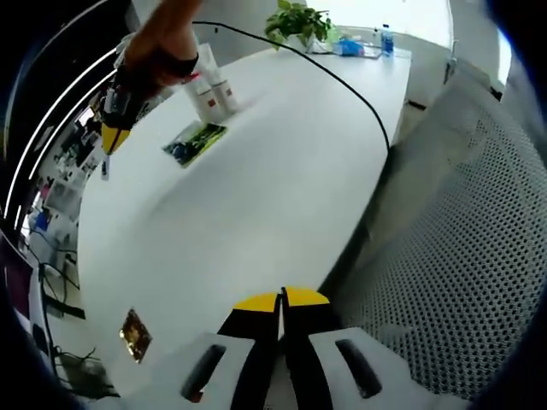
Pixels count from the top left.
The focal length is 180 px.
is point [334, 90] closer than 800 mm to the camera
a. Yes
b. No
a
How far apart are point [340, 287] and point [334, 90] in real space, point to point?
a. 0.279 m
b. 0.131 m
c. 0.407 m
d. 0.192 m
c
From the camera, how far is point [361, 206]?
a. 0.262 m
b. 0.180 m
b
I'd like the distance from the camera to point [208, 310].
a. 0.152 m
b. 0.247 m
a
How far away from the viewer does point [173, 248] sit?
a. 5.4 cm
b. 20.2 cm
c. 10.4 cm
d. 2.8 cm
b
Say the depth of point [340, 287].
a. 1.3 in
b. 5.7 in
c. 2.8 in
b
